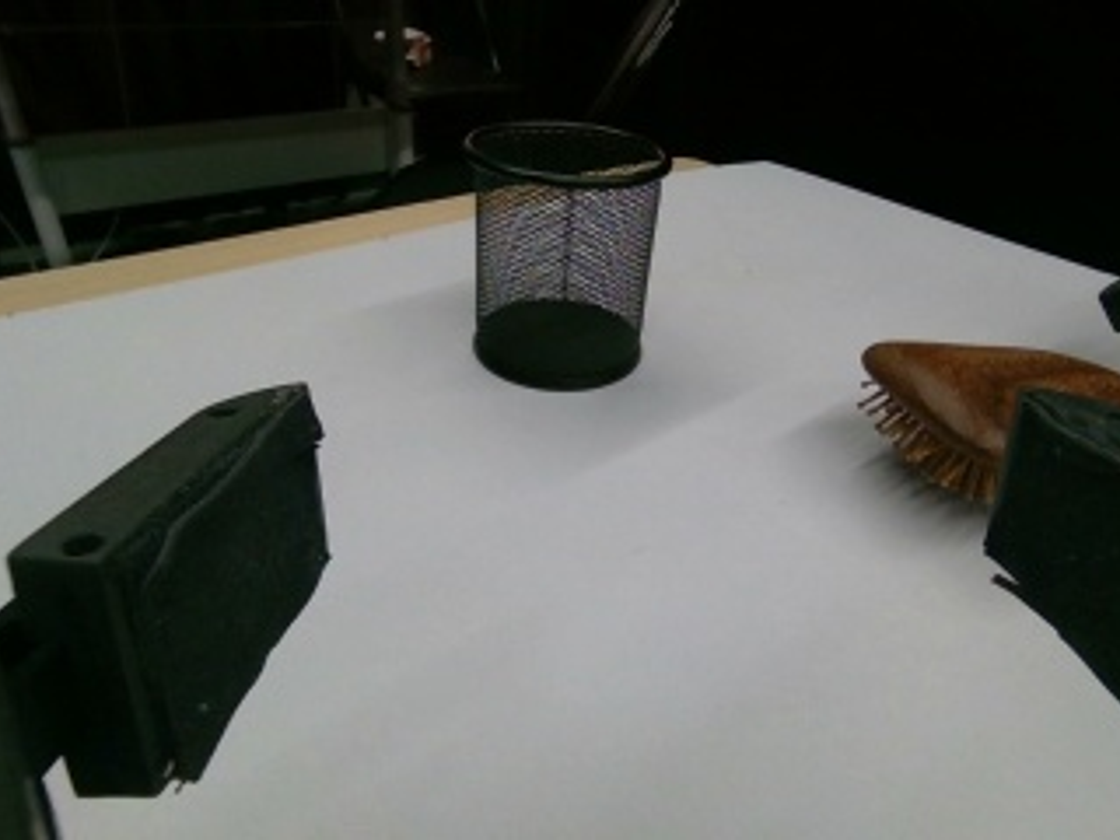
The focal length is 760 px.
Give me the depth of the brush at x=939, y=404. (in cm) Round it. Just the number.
29
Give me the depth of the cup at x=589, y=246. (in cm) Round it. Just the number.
31
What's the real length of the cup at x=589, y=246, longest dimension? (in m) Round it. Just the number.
0.13
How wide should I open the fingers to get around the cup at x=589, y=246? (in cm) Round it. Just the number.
7
